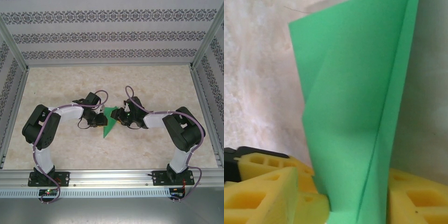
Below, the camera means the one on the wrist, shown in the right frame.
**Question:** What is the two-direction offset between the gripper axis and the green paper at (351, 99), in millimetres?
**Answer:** Move 7 millimeters to the right and 30 millimeters up.

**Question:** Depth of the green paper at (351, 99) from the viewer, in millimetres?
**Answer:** Depth: 95 millimeters.

